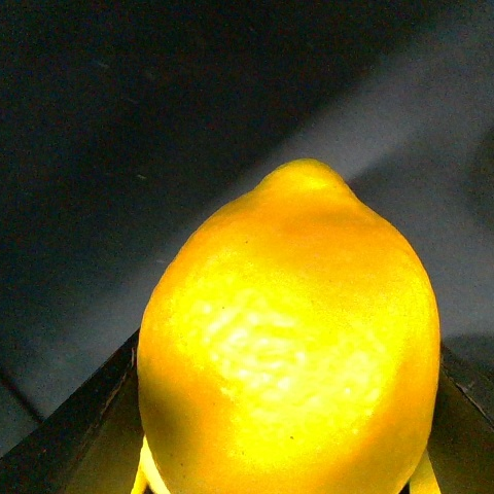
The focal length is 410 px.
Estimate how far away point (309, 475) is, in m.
0.066
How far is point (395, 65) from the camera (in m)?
0.151
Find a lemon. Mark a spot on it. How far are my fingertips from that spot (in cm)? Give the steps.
Where the fingertips would meet: at (279, 344), depth: about 10.0 cm
Lemon: at (293, 300), depth: about 6.8 cm
Ahead = object depth - fingertip depth = 6.8 - 10.0 = -3.2 cm
Right of the fingertips: about 0.0 cm
Down from the fingertips: about -1.5 cm
Distance = sqrt(ahead^2 + right^2 + down^2) = sqrt((-3.2)^2 + 0.0^2 + (-1.5)^2) = 3.5 cm
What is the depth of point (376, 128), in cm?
15.7
